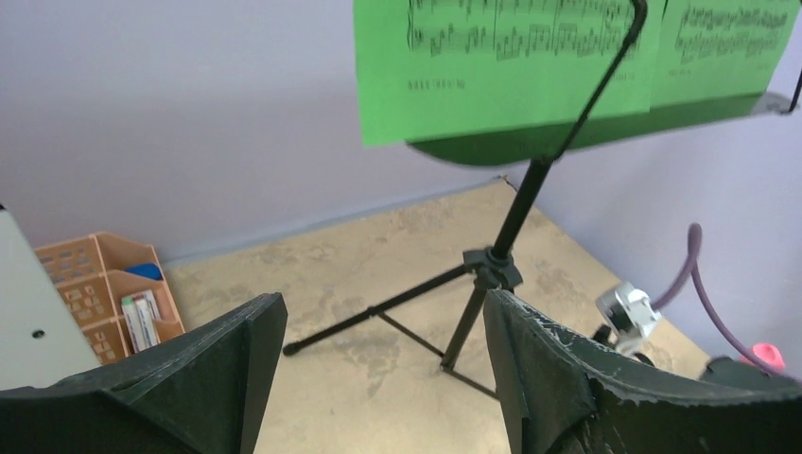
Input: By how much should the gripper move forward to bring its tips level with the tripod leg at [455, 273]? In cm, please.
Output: 19.1
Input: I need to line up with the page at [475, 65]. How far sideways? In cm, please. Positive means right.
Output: +3.8
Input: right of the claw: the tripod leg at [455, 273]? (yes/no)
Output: Yes
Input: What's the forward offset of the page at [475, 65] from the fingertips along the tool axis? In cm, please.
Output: 9.5
